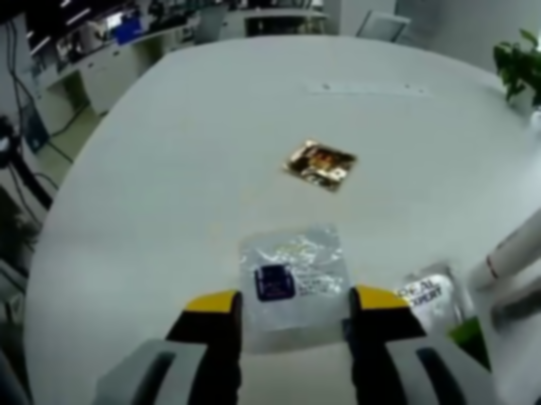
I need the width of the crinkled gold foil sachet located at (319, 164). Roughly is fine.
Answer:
Roughly 7cm.
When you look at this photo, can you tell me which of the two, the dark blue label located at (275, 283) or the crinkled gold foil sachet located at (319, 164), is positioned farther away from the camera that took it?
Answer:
Farther: the crinkled gold foil sachet
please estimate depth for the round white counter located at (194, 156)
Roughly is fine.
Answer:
Depth: 26cm.
